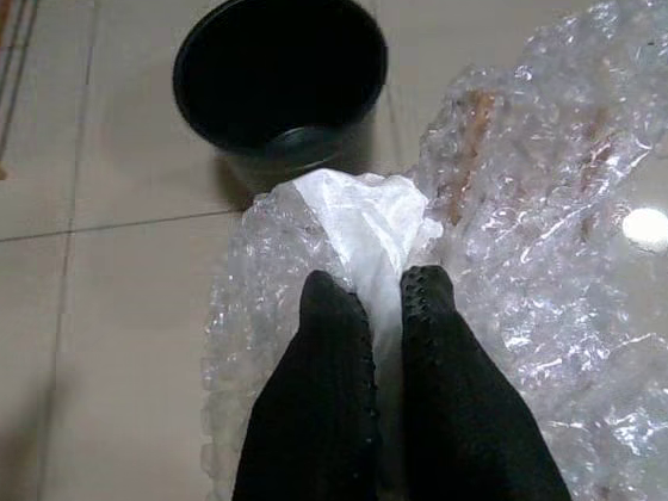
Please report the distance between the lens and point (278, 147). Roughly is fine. approximately 84 centimetres
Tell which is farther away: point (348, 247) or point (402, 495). point (348, 247)
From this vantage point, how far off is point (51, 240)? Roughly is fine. approximately 86 centimetres
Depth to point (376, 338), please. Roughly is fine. approximately 8 centimetres
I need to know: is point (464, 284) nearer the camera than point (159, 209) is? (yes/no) yes
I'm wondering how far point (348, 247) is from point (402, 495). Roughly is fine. approximately 5 centimetres
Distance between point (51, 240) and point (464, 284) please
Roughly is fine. approximately 92 centimetres
